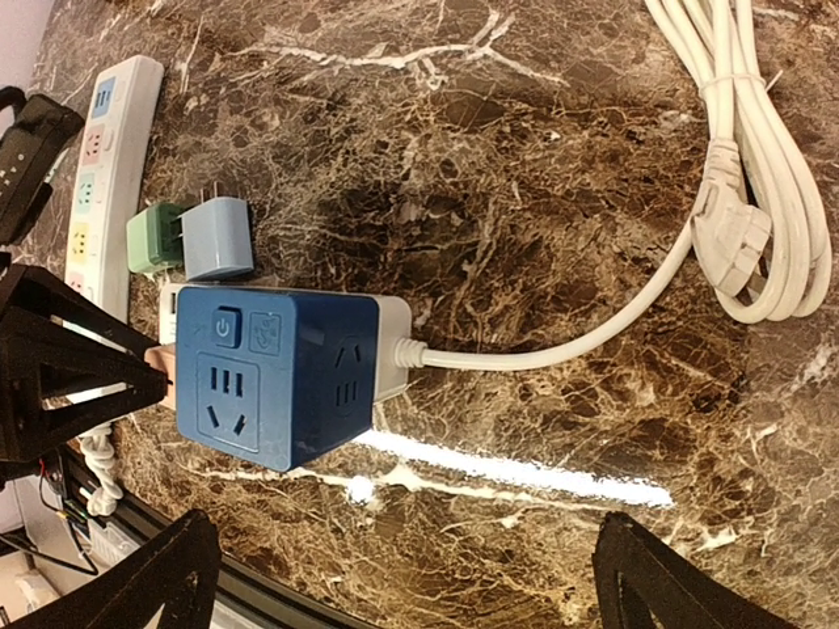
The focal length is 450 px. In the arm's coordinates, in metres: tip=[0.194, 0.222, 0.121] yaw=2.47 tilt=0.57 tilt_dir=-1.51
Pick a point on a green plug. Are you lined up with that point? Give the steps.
Green plug: at (155, 236)
Going straight down, the gripper lands at: (508, 421)
Offset right in the picture ≈ -0.217 m
Offset up in the picture ≈ 0.100 m
Picture right, in the arm's axes = (cos(yaw), sin(yaw)) = (cos(2.47), sin(2.47)) = (-0.783, 0.622)
Picture up, in the arm's axes = (-sin(yaw), cos(yaw)) = (-0.622, -0.783)
Move = offset right · picture right + offset up · picture up = -0.217 · (-0.783, 0.622) + 0.100 · (-0.622, -0.783) = (0.108, -0.213) m
Target = tip + move = (0.194, 0.222) + (0.108, -0.213) = (0.302, 0.009) m
Distance to move = √(0.108² + (-0.213)²) = 0.239 m
Lined up (within 0.02 m)? 0.239 ≥ 0.02, so no
